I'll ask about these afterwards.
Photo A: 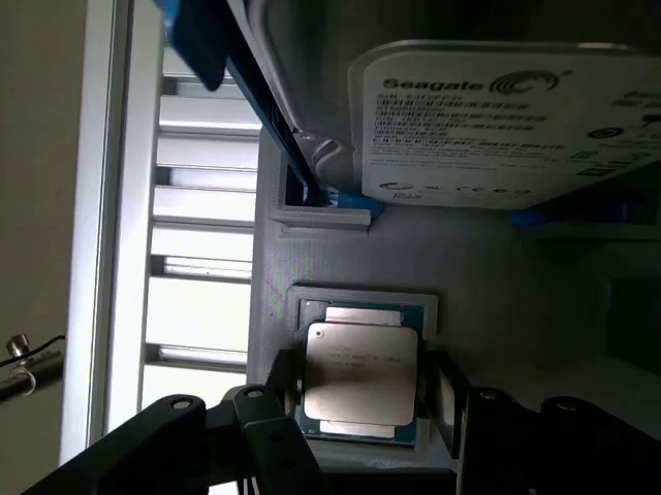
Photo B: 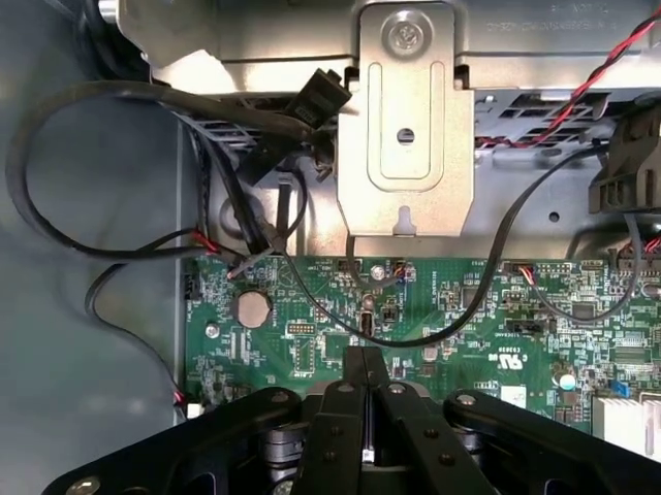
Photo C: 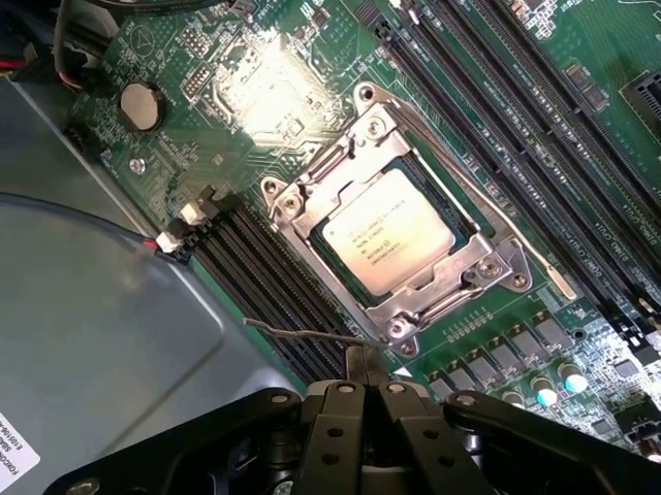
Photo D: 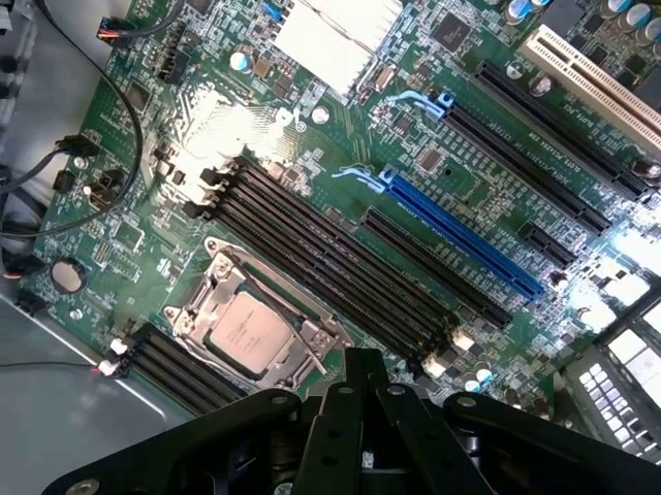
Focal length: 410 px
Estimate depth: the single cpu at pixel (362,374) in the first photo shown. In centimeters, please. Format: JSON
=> {"estimate_cm": 15.2}
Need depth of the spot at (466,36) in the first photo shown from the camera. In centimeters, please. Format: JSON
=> {"estimate_cm": 4.3}
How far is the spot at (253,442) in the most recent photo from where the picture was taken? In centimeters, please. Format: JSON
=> {"estimate_cm": 9.5}
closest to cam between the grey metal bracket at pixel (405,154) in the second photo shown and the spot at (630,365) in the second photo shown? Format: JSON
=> {"estimate": "grey metal bracket at pixel (405,154) in the second photo shown"}
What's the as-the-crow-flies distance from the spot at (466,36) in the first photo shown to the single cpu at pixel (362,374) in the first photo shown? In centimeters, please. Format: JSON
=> {"estimate_cm": 12.9}
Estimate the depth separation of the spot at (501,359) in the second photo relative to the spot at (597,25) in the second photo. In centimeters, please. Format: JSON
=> {"estimate_cm": 7.9}
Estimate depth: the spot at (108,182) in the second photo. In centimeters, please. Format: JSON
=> {"estimate_cm": 16.9}
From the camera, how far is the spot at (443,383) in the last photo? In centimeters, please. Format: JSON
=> {"estimate_cm": 22.8}
